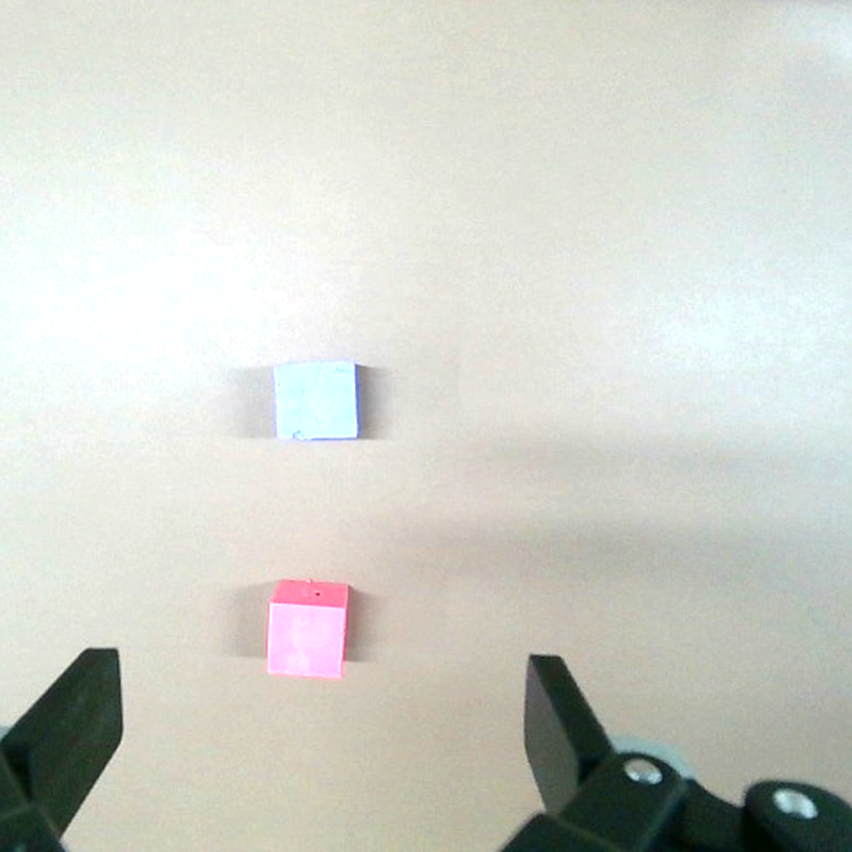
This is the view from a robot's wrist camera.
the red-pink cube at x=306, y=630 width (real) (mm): 63
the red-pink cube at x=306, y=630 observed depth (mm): 550
